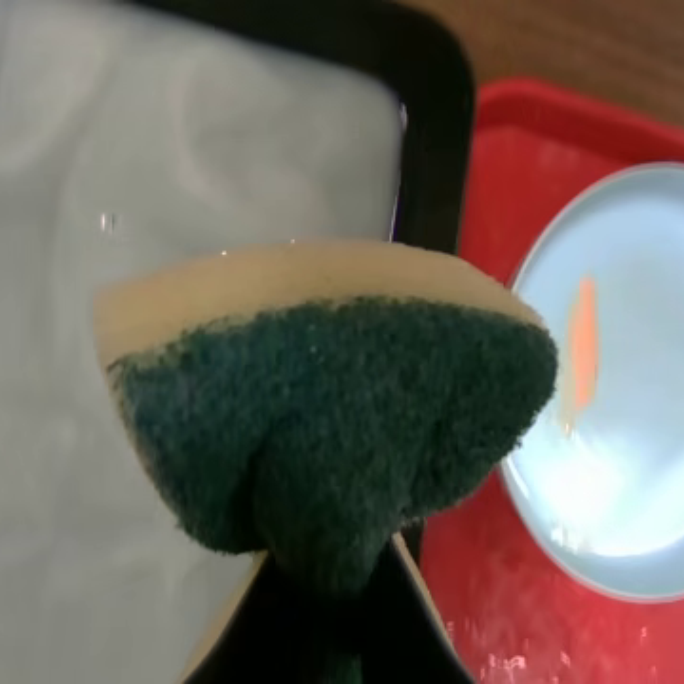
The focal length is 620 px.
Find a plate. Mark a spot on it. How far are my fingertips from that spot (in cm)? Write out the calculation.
Where the fingertips would meet: pixel (331, 561), depth ≈ 9.5 cm
Plate: pixel (654, 466), depth ≈ 28.3 cm
Ahead = object depth − fingertip depth = 28.3 − 9.5 = 18.8 cm
Right of the fingertips ≈ 14.7 cm
Down from the fingertips ≈ 2.3 cm
Distance = √(ahead² + right² + down²) = √(18.8² + 14.7² + 2.3²) = 24.0 cm
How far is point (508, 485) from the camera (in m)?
0.253
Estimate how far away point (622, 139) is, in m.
0.266
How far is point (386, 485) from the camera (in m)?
0.075
